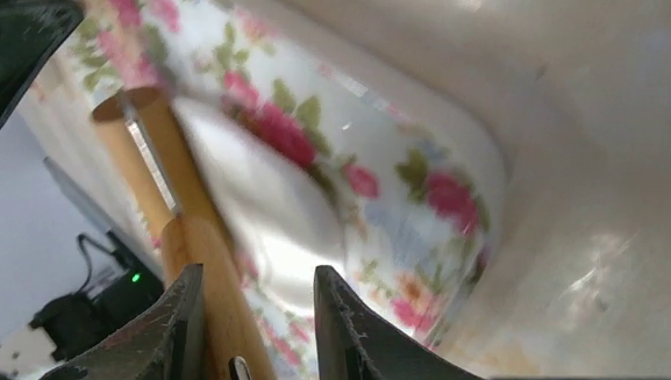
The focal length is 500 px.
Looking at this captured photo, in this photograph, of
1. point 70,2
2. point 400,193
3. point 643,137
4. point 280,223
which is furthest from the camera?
point 70,2

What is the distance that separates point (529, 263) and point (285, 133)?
81mm

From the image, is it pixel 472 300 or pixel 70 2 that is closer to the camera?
pixel 472 300

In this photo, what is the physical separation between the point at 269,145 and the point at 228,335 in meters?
0.078

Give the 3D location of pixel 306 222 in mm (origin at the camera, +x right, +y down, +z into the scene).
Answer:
(-10, 11, 167)

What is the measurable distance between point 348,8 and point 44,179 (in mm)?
819

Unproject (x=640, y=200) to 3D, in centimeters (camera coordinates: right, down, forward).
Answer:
(5.2, 0.2, 9.2)

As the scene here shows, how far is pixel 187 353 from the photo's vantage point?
0.078 meters

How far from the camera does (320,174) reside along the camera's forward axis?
6.38 inches

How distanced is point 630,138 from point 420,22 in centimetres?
4.2

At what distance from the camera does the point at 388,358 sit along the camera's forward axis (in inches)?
3.14

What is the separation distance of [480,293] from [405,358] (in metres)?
0.067

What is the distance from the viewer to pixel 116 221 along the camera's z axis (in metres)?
0.573

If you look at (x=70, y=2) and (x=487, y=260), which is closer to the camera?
(x=487, y=260)

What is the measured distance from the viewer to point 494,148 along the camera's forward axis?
0.352 feet

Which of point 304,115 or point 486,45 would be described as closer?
point 486,45

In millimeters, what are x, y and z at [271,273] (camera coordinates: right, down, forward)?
(-27, 35, 211)

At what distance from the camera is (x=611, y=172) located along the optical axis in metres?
0.093

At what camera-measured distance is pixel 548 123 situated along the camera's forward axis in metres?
0.095

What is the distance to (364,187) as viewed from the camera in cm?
14.9

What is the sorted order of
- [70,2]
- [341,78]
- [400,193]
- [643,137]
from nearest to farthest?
[643,137] → [341,78] → [400,193] → [70,2]

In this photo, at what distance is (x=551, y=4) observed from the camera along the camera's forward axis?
0.082 m

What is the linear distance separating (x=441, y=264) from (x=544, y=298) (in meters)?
0.029
